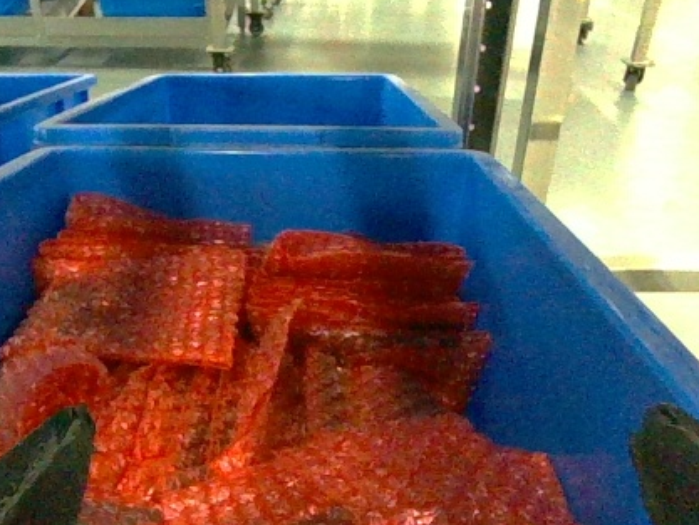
Measured from the camera, the farther of point (555, 450) and point (17, 249) is point (17, 249).
Along the camera's viewing axis, point (7, 364) is 0.372 meters out.
Measured from the camera, point (69, 391) is 0.317 meters away.
Taking depth into account, point (433, 213) and point (555, 450) are 0.268 meters apart.
The distance between the camera and point (329, 275) comes out to 0.443 meters.
Between point (433, 213) and point (470, 284), the nearer to the camera turns out to be point (470, 284).
The segment joining point (7, 364) and point (470, 284) has a length of 0.295 meters.
